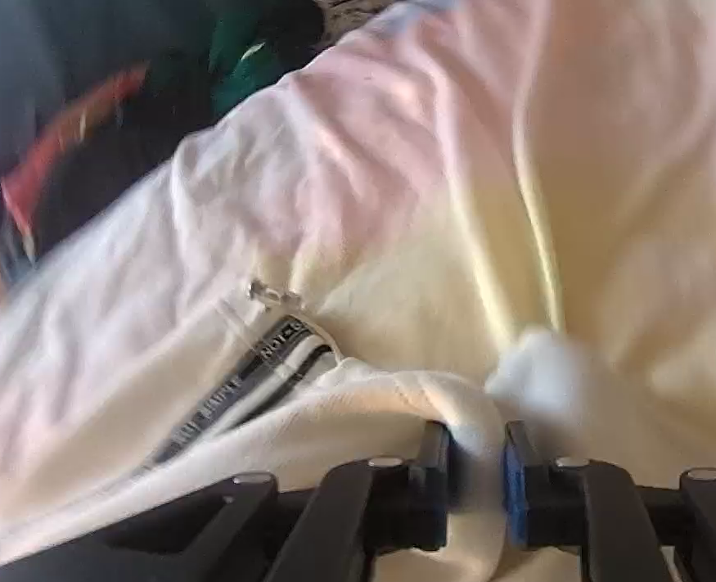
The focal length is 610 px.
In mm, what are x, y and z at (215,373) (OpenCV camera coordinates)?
(-68, 38, 283)

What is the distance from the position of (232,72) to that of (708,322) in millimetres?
988

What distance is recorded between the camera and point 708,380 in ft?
0.537

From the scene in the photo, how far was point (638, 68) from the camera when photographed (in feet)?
0.946

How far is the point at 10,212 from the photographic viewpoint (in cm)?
118.4

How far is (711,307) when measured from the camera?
0.180m

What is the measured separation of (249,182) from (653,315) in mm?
293

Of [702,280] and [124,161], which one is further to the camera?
[124,161]

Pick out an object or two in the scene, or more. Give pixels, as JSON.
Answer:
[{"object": "cream garment", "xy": [376, 407]}]

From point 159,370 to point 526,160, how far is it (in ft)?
0.681

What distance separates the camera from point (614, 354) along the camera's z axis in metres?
0.186

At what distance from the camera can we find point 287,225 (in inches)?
13.61

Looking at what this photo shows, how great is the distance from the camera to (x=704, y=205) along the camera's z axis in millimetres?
209

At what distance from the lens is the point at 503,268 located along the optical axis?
0.233 meters

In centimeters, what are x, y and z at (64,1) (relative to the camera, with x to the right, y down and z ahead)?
(-72.3, -66.6, 120.6)

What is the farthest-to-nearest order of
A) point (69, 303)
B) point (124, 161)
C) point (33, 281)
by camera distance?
1. point (124, 161)
2. point (33, 281)
3. point (69, 303)

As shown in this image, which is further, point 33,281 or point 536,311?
point 33,281

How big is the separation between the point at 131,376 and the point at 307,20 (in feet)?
3.142
